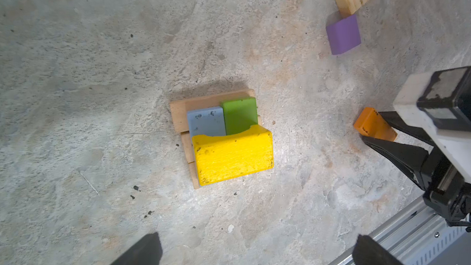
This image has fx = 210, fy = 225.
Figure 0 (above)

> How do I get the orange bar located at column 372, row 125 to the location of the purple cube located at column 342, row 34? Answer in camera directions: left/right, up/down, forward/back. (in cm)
5.2 left, then 9.0 up, then 3.9 back
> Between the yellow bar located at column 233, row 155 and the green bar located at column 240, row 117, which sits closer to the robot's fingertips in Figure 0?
yellow bar
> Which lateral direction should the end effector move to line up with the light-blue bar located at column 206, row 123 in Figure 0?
left
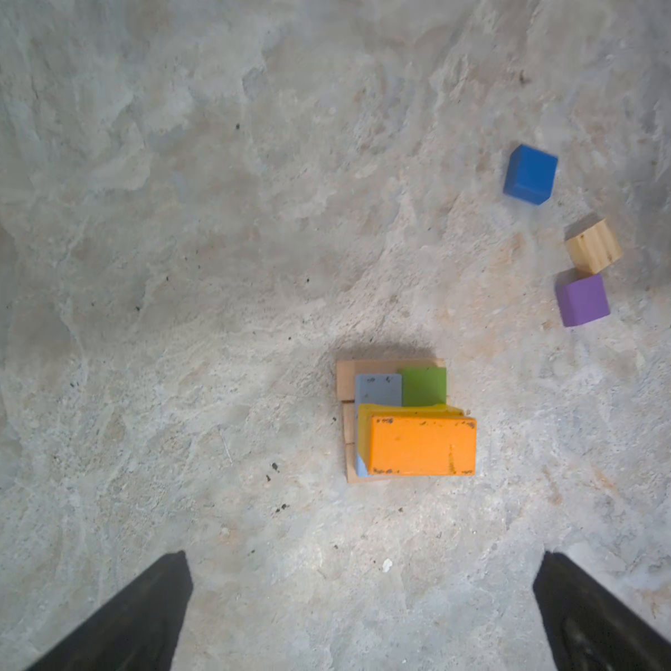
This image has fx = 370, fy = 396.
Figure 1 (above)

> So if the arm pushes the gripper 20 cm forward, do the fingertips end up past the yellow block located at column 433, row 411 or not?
yep
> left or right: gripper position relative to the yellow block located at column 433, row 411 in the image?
left
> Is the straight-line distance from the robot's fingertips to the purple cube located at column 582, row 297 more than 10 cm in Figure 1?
yep
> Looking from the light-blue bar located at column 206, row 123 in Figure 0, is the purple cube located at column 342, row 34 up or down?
up
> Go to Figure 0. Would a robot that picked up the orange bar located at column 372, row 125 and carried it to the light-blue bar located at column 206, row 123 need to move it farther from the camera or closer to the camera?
closer
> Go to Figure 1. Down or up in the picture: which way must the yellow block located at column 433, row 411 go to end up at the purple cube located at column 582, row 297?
up
